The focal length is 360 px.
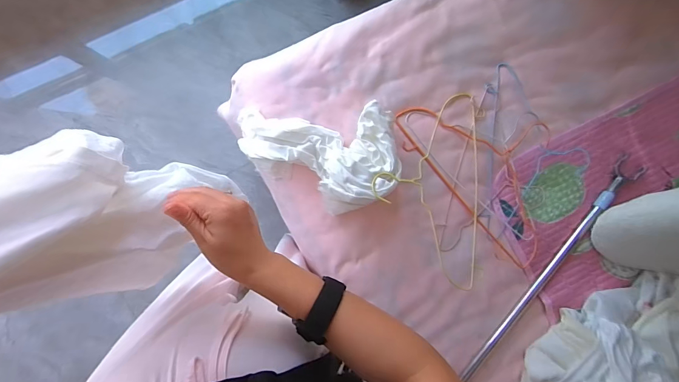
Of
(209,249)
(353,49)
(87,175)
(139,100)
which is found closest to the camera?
(87,175)

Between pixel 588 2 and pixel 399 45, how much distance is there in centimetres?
40.3

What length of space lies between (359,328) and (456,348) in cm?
55.7

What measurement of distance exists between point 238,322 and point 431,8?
70.8 centimetres

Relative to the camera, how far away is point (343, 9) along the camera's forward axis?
46.21 inches

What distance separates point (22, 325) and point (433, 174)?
132.1cm

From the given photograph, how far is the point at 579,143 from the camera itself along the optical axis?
0.774 metres

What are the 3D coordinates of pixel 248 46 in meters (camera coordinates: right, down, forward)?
(-0.304, -0.483, 1.193)

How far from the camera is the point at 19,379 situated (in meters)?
1.121

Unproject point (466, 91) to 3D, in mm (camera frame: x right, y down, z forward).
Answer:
(272, -212, 759)

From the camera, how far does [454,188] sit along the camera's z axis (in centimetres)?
78.4

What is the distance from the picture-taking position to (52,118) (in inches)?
44.68

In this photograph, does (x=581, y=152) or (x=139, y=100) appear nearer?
(x=581, y=152)

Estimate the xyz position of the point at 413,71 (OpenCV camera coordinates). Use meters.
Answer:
(0.158, -0.256, 0.761)

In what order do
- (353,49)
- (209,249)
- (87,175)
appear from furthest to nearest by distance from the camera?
(353,49), (209,249), (87,175)

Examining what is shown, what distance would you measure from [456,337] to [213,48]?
1118mm

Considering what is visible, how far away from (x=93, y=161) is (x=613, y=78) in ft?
3.138

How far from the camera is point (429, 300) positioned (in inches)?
31.03

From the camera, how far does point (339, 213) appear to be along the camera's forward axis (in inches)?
29.52

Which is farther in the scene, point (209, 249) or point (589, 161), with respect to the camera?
point (589, 161)

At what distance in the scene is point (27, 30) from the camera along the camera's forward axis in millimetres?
1107

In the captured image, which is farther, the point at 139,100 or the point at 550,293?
the point at 139,100

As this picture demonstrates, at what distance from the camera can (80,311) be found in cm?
116.5
